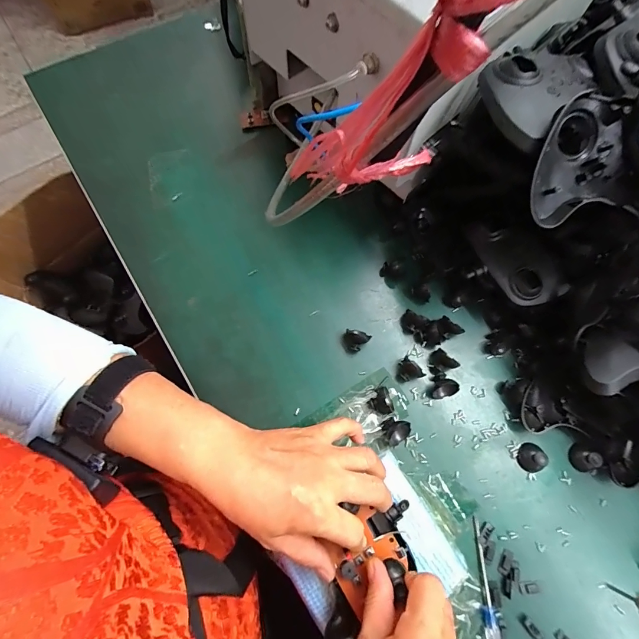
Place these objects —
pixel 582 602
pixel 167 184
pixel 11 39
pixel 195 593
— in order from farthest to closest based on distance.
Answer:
pixel 11 39
pixel 167 184
pixel 582 602
pixel 195 593

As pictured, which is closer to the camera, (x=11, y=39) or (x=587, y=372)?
(x=587, y=372)

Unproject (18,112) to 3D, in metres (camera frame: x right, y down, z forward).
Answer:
(-1.035, -0.710, 1.243)

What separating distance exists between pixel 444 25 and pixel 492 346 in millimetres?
319

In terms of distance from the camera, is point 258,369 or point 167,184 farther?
point 167,184

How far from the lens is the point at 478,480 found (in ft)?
1.12

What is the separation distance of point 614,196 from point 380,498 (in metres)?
0.28

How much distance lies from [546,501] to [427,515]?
11.9cm

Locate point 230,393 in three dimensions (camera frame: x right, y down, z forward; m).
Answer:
(-0.087, 0.072, 0.350)

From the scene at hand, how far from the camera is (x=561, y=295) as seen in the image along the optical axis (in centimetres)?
35.0

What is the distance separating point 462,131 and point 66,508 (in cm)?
43.0

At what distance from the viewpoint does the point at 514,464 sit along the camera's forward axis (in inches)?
13.64

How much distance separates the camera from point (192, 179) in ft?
1.36

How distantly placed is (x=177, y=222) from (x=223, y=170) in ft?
0.27

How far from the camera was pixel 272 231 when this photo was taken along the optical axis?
43.4 cm

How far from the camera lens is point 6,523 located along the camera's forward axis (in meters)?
0.17

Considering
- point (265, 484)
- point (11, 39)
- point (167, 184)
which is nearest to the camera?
point (265, 484)

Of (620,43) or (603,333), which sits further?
(603,333)

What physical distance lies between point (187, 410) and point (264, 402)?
92 mm

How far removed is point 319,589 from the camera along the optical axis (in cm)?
29.7

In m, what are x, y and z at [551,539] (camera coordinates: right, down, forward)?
(0.212, 0.202, 0.326)

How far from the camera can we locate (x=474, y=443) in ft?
1.15

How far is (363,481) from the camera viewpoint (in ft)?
0.86
